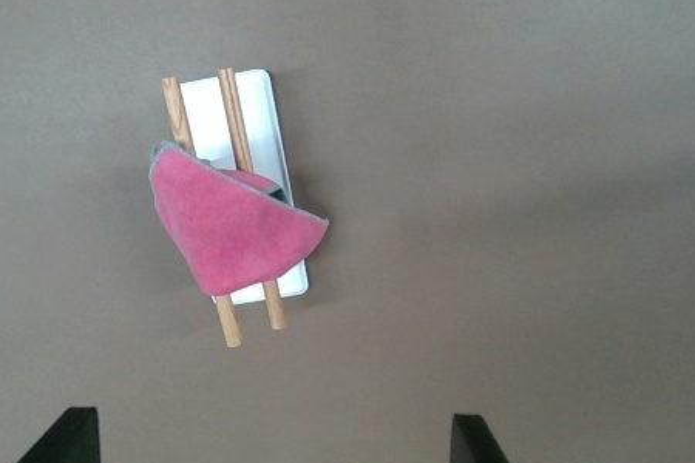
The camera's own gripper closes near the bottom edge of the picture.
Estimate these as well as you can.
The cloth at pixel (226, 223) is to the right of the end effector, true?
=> no
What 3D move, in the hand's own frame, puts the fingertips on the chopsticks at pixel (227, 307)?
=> 0.066 metres left, 0.046 metres down, 0.360 metres forward
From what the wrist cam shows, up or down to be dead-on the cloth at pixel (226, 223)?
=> up
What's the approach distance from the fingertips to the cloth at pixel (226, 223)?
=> 0.339 metres
